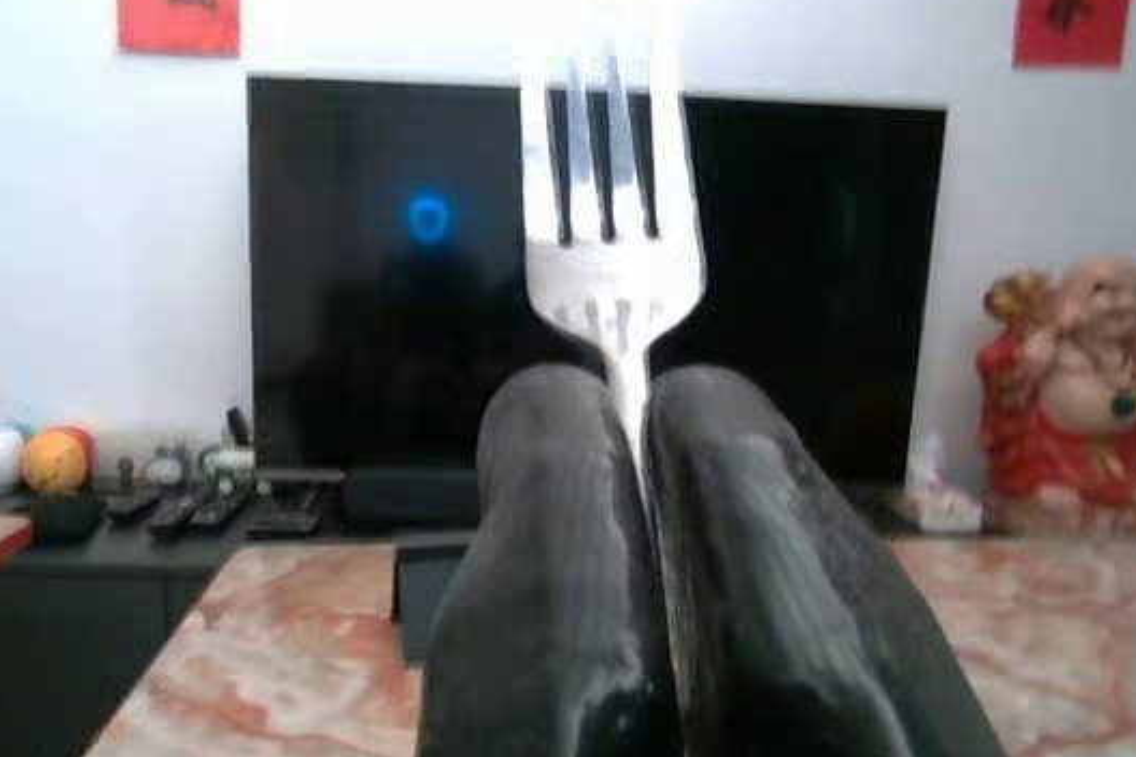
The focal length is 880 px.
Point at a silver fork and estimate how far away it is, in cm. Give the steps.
Position in the image: (614, 293)
Edges: (528, 273), (702, 257)
Span in pixels = sqrt((702 - 528)^2 + (273 - 257)^2) = 175 px
Physical span: about 2.4 cm
Depth = focal length * physical span / span in pixels = 880 * 2.4 / 175 = 12.1 cm
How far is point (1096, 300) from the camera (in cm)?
141.2
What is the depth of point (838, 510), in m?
0.069
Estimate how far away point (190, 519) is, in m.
1.409
